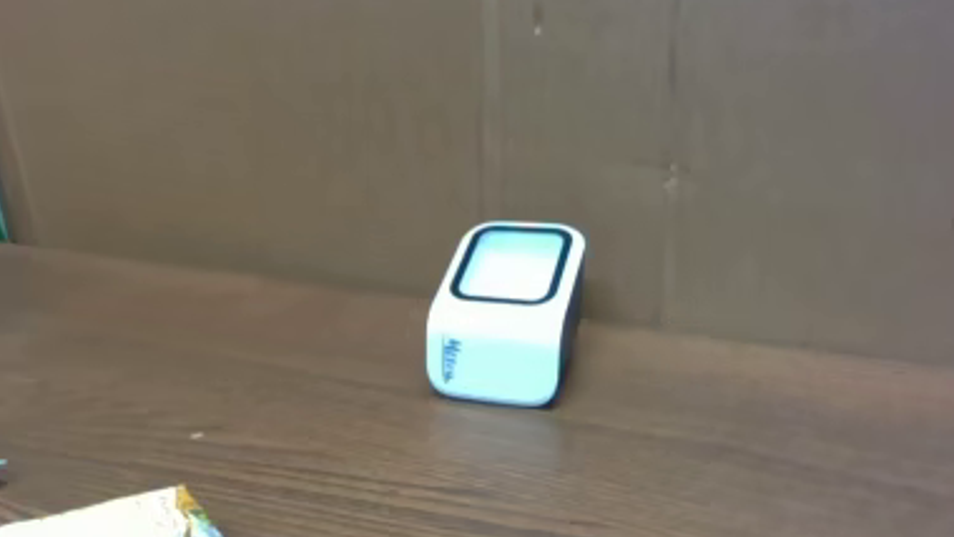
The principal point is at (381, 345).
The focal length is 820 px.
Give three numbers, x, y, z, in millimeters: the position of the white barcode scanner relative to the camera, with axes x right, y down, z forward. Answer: (78, -20, 522)
